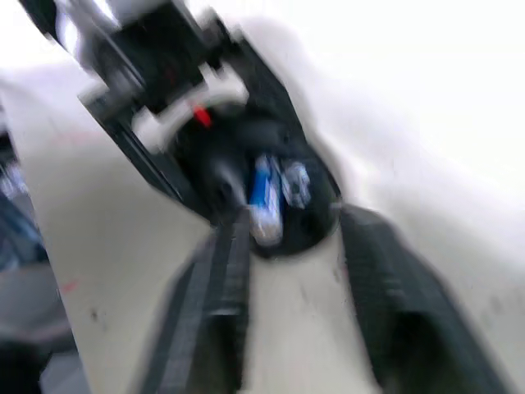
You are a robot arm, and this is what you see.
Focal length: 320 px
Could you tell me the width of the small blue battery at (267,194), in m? 0.014 metres
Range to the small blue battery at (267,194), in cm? 14.1 centimetres
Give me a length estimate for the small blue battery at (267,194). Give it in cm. 4.3 centimetres
